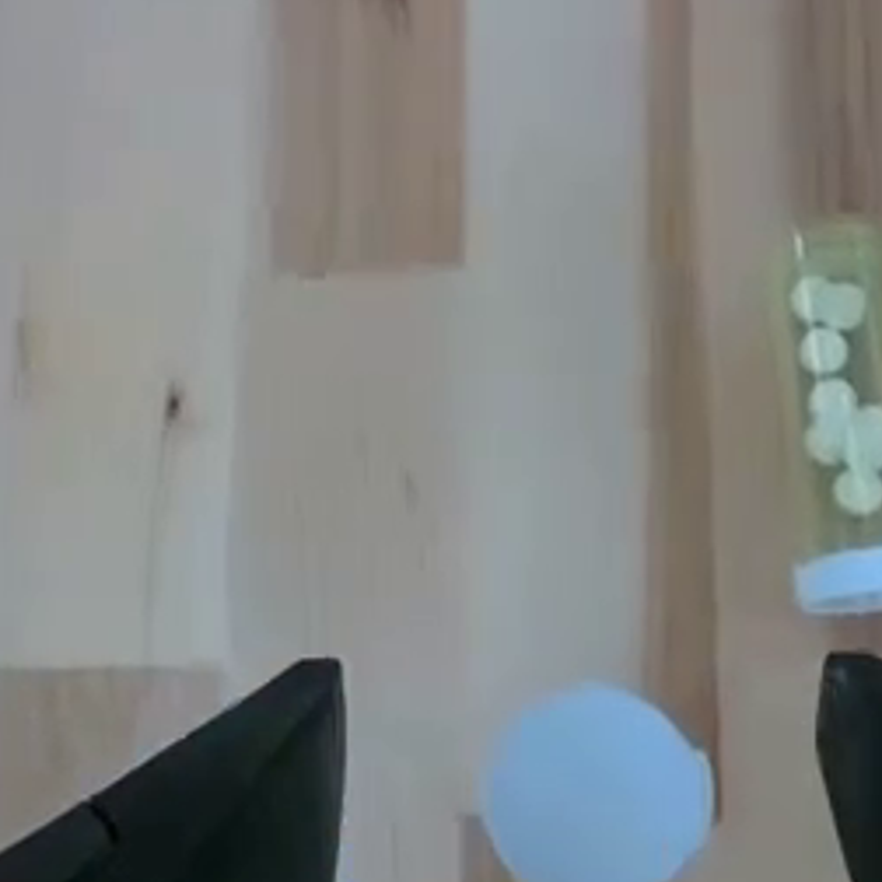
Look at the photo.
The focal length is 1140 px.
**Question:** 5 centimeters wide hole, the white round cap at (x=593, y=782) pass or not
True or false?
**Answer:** true

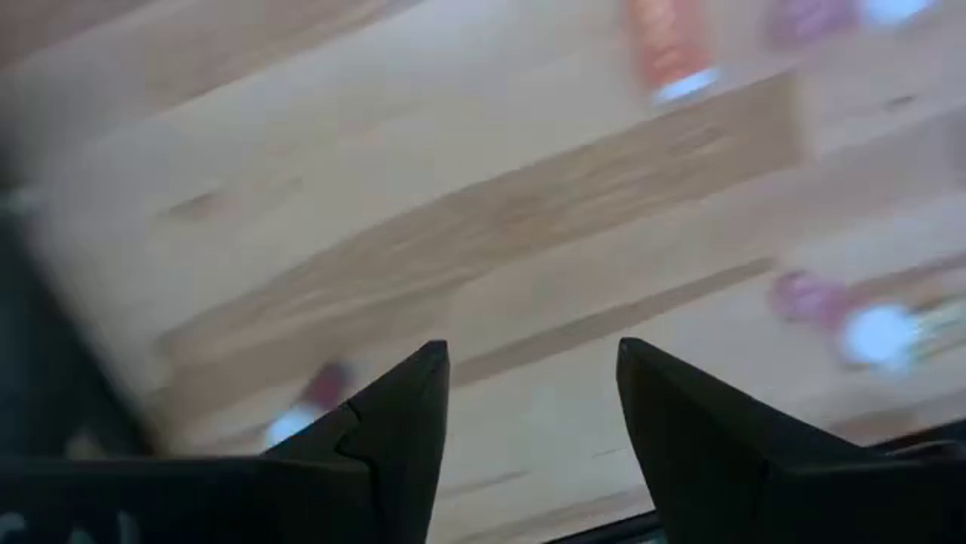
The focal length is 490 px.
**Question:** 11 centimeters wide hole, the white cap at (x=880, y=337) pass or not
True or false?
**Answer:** true

